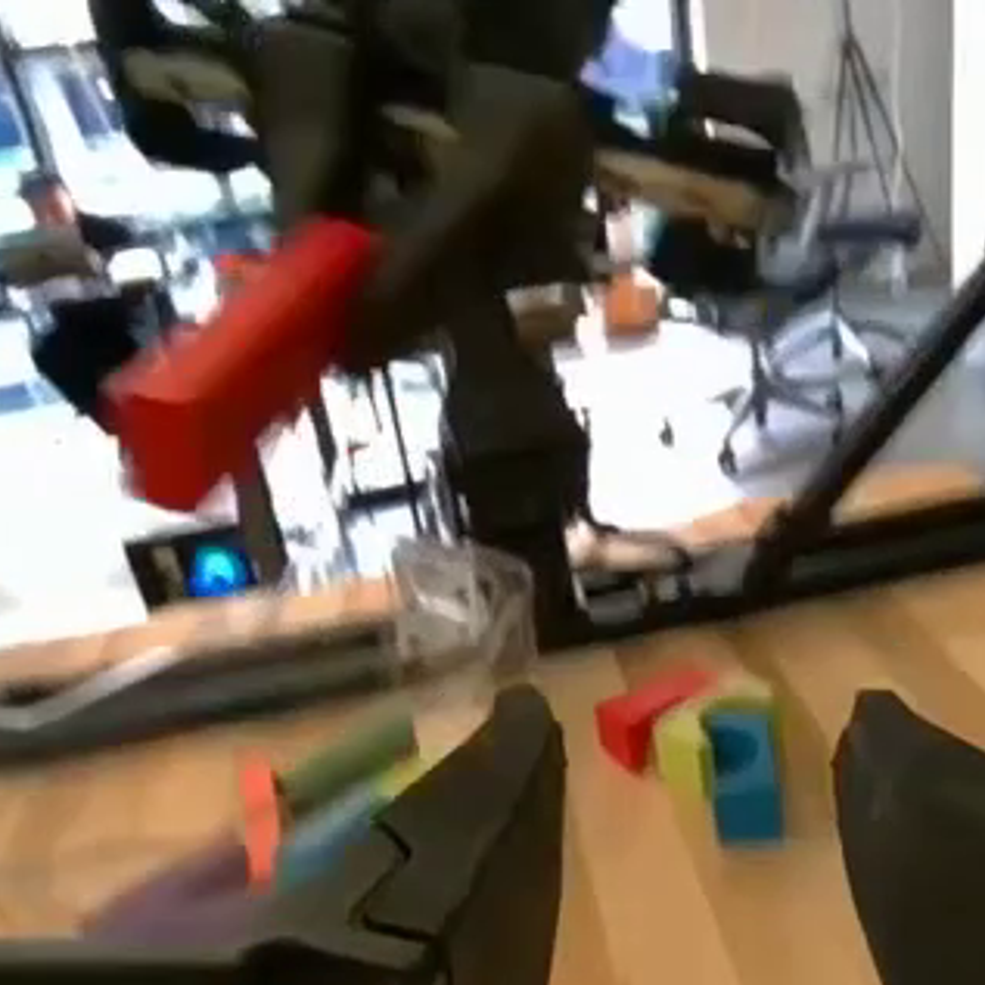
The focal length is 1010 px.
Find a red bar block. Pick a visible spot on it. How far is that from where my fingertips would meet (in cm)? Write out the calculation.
Where the fingertips would meet: at (696, 745), depth ~ 11.0 cm
Red bar block: at (225, 383), depth ~ 14.9 cm
Forward = object depth - fingertip depth = 14.9 - 11.0 = 3.9 cm
Right of the fingertips ~ -6.6 cm
Down from the fingertips ~ -4.7 cm
Straight-line distance = sqrt(forward**2 + right**2 + down**2) = sqrt(3.9**2 + (-6.6)**2 + (-4.7)**2) = 9.0 cm
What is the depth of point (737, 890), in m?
0.42
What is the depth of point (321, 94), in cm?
21.9
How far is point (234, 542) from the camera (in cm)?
203.4
